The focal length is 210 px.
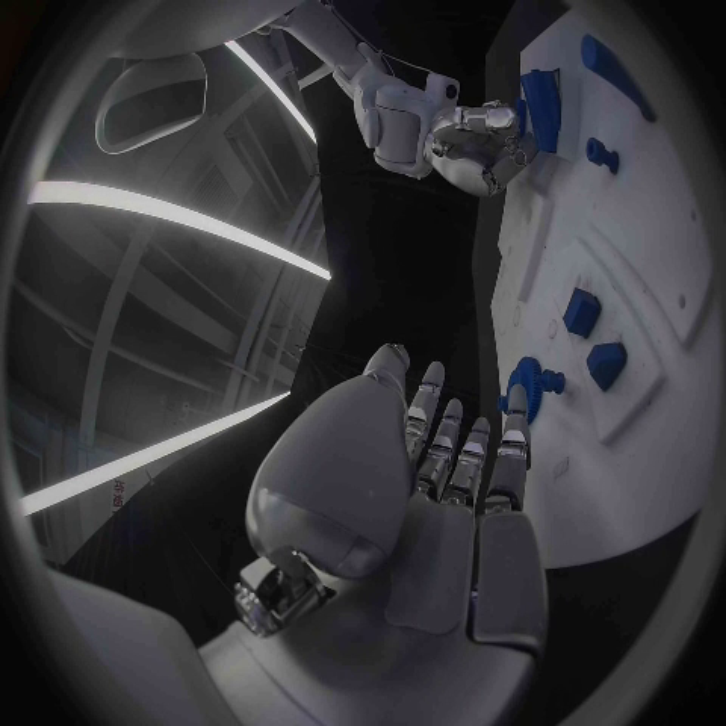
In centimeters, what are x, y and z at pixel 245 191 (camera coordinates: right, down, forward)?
(-144.1, -165.5, 186.9)

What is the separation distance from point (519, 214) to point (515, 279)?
69mm

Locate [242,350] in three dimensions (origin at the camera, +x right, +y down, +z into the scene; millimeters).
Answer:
(-1336, -111, 1978)

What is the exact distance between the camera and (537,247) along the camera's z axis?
6.04 inches

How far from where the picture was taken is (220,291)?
1.770 meters

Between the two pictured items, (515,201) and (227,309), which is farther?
(227,309)

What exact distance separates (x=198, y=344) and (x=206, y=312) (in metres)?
0.273

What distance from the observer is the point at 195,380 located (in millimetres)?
1691

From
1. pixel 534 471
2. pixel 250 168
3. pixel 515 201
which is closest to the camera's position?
pixel 534 471

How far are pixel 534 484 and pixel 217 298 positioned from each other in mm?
2431

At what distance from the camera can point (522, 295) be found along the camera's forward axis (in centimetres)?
18.7

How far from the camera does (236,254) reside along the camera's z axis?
1.847 meters

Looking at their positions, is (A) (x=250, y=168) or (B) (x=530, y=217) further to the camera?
(A) (x=250, y=168)

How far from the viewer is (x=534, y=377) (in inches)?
5.86

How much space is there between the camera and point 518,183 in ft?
0.587

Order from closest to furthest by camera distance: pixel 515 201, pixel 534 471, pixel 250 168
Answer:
pixel 534 471 < pixel 515 201 < pixel 250 168

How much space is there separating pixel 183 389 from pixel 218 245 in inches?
48.98

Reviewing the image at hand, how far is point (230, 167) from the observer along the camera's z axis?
5.145 feet

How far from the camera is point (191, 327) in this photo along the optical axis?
5.096 ft

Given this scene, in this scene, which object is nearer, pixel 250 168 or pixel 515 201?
pixel 515 201

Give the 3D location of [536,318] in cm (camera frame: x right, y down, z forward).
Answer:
(17.8, -3.7, 16.6)

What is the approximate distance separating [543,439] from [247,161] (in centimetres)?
295.6
